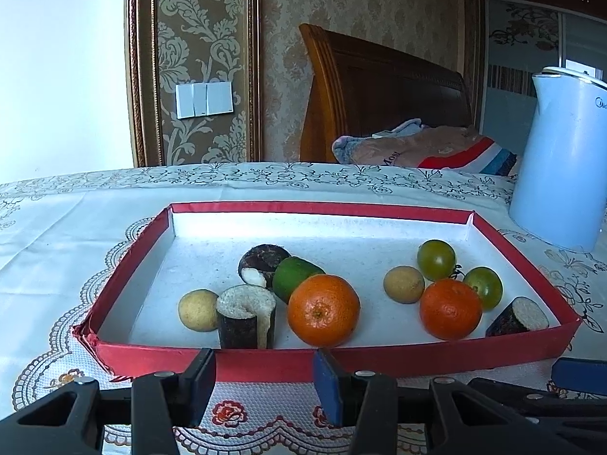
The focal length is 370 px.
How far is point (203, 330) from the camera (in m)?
0.226
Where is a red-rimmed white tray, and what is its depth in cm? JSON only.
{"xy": [191, 245], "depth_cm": 33.4}
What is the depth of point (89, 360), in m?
0.207
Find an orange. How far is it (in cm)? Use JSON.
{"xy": [323, 306], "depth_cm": 20.4}
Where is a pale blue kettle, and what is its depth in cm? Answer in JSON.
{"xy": [558, 182], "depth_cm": 34.0}
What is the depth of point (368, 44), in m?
1.267
